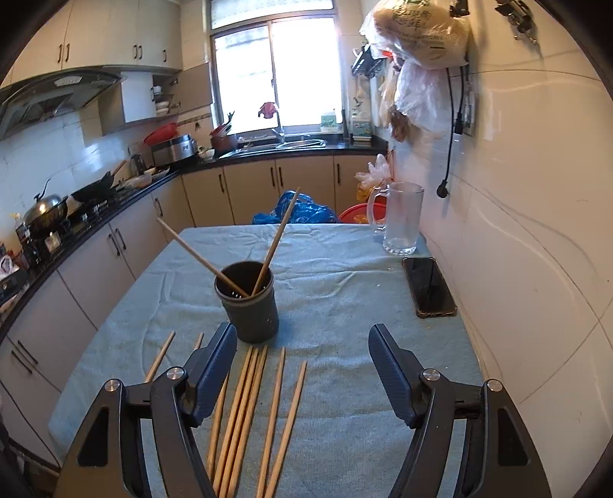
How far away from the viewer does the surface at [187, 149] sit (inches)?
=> 56.9 in
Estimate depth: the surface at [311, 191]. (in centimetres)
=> 147.6 cm
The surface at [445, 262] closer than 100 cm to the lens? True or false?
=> true
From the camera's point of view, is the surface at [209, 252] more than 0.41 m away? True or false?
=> true
